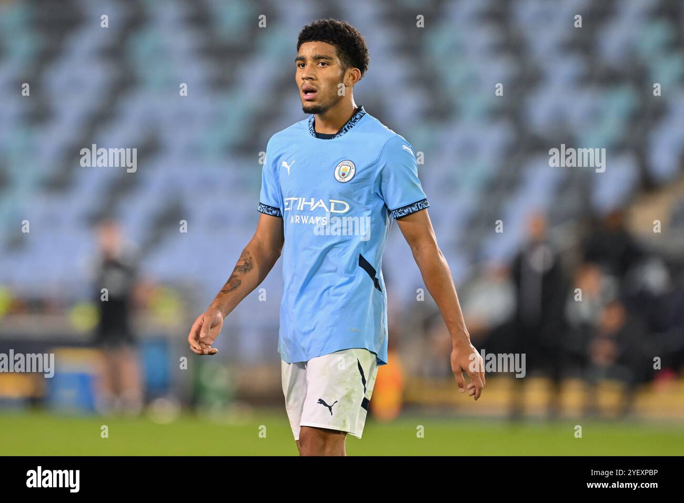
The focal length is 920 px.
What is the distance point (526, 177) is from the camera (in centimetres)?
1366

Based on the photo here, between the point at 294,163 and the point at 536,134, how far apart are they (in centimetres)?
1085

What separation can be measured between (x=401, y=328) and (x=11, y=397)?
493 cm

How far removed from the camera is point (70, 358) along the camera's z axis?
36.9 feet

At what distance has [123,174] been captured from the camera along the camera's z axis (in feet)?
49.0

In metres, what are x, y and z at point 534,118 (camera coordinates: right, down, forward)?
(2.91, -2.00, 13.86)

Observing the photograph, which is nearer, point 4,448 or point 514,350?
point 4,448

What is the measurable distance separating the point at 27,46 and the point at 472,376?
14.1 m

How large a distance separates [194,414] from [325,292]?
26.4 feet

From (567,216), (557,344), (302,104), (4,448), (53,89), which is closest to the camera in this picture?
(302,104)

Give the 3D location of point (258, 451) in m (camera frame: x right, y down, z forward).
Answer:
(-0.67, 1.61, 7.39)

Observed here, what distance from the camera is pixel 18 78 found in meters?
15.4

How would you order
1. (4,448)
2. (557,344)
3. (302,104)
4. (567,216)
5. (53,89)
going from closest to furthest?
(302,104) → (4,448) → (557,344) → (567,216) → (53,89)

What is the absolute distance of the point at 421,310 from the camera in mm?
12492

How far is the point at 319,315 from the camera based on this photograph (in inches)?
133

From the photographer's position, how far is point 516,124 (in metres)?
13.9

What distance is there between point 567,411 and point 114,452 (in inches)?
241

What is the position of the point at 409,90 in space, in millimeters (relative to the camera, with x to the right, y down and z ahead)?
(1074, -2562, 14609)

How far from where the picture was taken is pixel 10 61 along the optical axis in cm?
1540

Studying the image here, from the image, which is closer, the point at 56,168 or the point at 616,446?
the point at 616,446

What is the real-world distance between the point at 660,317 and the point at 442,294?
8.57m

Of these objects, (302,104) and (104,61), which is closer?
(302,104)

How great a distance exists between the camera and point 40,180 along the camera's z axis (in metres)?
14.7
